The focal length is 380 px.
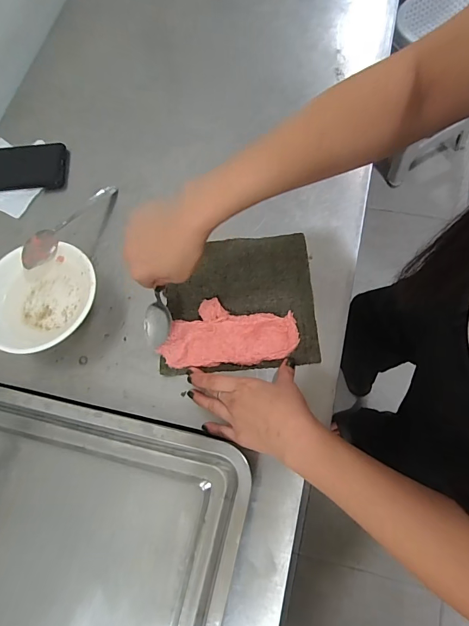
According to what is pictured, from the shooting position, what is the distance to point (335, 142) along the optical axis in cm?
29.9

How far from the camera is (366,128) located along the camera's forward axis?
0.29 meters

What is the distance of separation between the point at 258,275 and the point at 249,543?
31.0 cm

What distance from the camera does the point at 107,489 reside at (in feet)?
1.46

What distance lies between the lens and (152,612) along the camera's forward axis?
0.40 meters

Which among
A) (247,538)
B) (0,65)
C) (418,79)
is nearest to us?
(418,79)

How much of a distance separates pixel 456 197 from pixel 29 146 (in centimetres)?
144.8

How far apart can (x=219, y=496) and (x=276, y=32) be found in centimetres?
72.5

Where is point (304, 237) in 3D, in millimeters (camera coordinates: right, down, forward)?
(98, -103, 507)

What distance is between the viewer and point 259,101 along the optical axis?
0.59m

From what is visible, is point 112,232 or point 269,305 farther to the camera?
point 112,232

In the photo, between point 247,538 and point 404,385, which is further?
point 404,385

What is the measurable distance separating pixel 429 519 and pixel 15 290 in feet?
1.73

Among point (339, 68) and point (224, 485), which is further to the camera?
point (339, 68)

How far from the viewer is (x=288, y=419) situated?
337 mm

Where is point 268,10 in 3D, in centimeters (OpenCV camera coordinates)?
(6.4, -52.9, 65.6)

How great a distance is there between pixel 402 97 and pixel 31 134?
571 mm

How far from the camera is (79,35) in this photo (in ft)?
2.23

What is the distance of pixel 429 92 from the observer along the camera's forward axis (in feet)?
0.87

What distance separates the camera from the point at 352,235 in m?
0.51

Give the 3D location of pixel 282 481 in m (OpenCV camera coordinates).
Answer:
(0.057, 0.191, 0.423)

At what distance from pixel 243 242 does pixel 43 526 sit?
419mm

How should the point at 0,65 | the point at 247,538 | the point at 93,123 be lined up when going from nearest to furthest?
1. the point at 247,538
2. the point at 93,123
3. the point at 0,65
